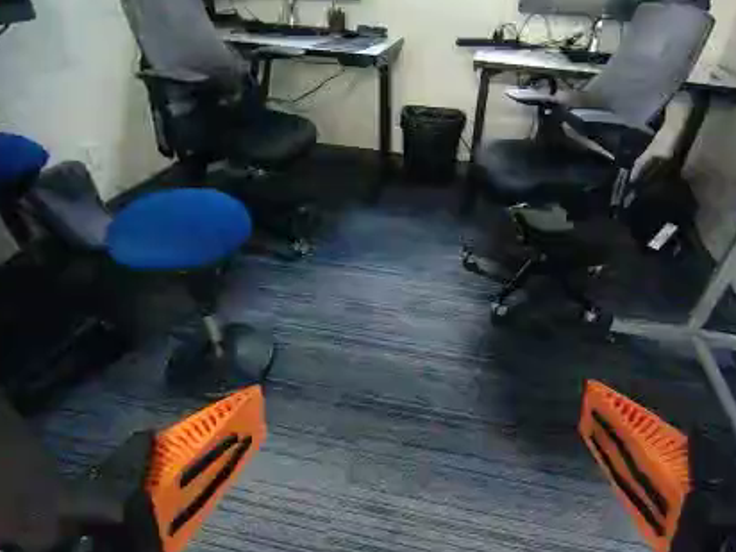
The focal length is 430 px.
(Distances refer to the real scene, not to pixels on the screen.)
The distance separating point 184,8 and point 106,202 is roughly 3.4 feet.
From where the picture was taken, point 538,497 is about 3.4 feet away.
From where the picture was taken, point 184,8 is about 5.7 feet away.
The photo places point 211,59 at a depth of 5.9 feet.
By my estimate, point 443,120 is 7.9 feet from the camera.
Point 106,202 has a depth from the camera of 7.5 feet.
